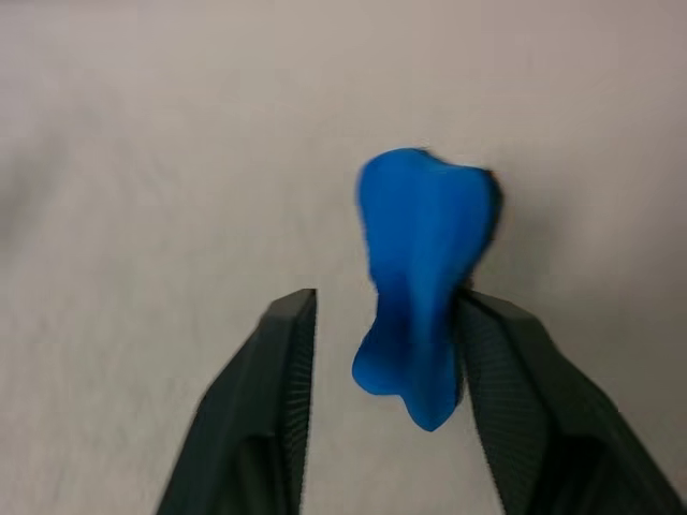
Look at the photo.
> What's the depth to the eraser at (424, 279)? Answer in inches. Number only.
3.7
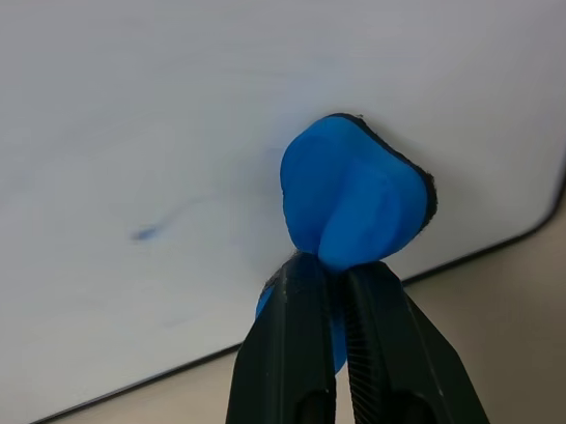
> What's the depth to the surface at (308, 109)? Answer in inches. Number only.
3.4
